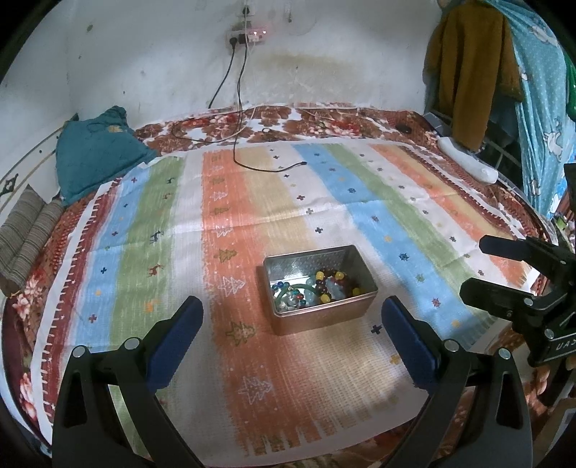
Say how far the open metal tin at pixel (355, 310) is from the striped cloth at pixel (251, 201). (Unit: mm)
approx. 333 millimetres
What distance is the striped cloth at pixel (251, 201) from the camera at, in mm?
approx. 496 millimetres
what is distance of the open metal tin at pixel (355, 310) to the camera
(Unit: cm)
approx. 28.2 centimetres
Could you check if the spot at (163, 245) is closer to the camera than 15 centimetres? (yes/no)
no
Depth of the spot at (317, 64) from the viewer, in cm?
approx. 84.8 centimetres
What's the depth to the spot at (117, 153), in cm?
approx. 56.6 centimetres
